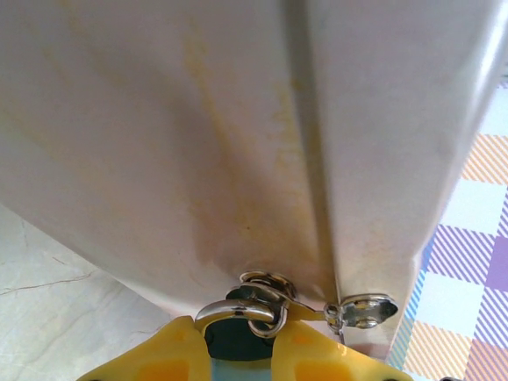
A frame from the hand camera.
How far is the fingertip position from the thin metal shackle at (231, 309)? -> 21 mm
